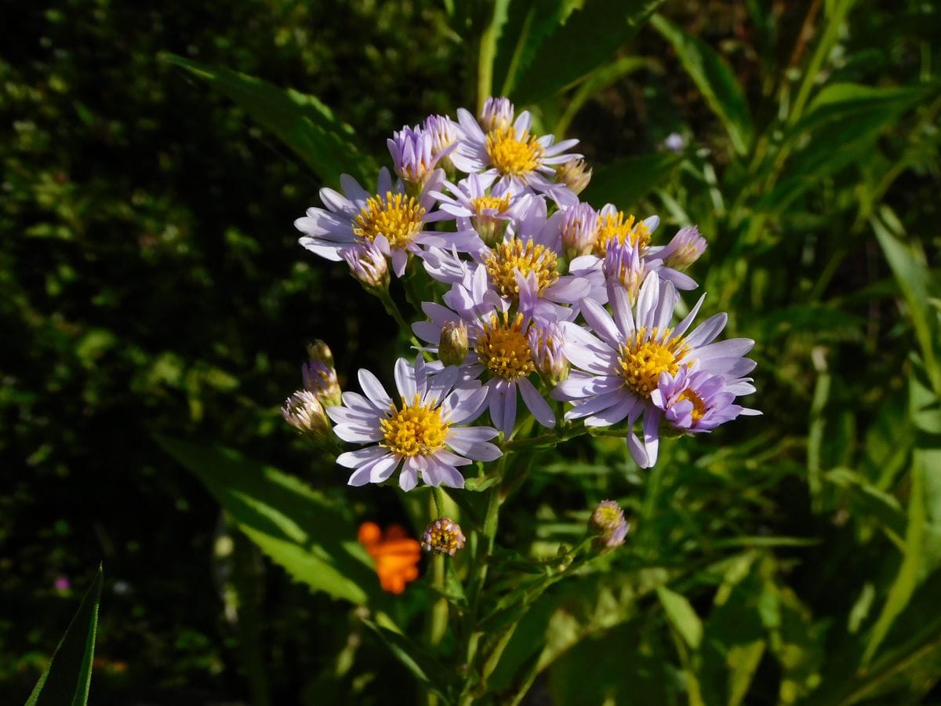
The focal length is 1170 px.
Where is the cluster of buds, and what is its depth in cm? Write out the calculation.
Location: (314, 396)
Edges: (310, 438), (321, 340)
Size in the image = √((321 − 310)² + (438 − 340)²) = 99 px
Real size ≈ 1.8 cm
Depth = focal length × real size / size in the image = 1170 × 1.8 / 99 = 21.3 cm
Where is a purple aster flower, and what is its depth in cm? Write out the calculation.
Location: (641, 359)
Edges: (554, 397), (725, 320)
Size in the image = √((725 − 554)² + (397 − 320)²) = 188 px
Real size ≈ 3.3 cm
Depth = focal length × real size / size in the image = 1170 × 3.3 / 188 = 20.5 cm
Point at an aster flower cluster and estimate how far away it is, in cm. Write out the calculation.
Location: (516, 305)
Edges: (312, 207), (753, 410)
Size in the image = √((753 − 312)² + (410 − 207)²) = 485 px
Real size ≈ 8.5 cm
Depth = focal length × real size / size in the image = 1170 × 8.5 / 485 = 20.5 cm
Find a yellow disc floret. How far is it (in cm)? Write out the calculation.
Location: (649, 358)
Edges: (624, 380), (681, 337)
Size in the image = √((681 − 624)² + (380 − 337)²) = 71 px
Real size ≈ 1.2 cm
Depth = focal length × real size / size in the image = 1170 × 1.2 / 71 = 19.8 cm
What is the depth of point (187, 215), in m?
0.35
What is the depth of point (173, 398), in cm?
35.6
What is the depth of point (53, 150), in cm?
34.9
